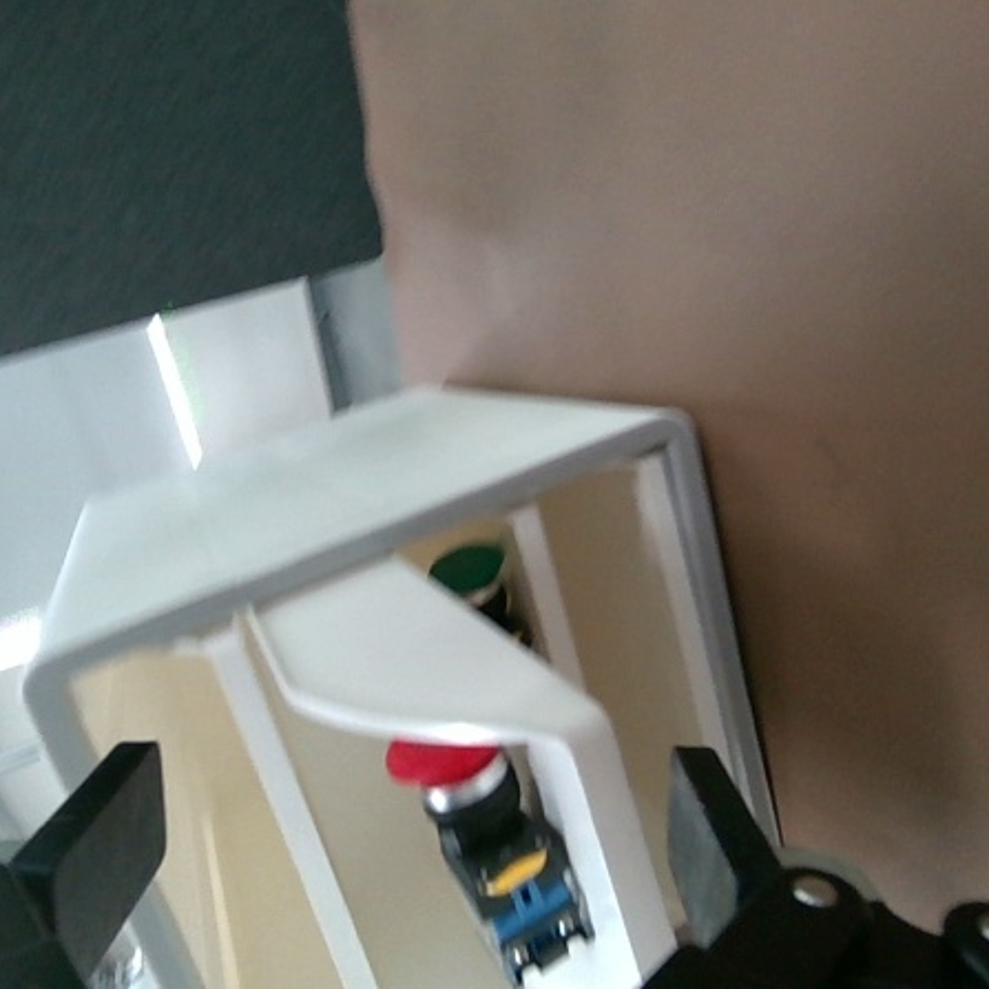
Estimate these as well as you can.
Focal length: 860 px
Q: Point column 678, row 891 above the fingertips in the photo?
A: no
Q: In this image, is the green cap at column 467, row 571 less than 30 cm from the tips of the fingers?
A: yes
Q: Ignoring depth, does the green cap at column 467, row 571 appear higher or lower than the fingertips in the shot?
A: higher
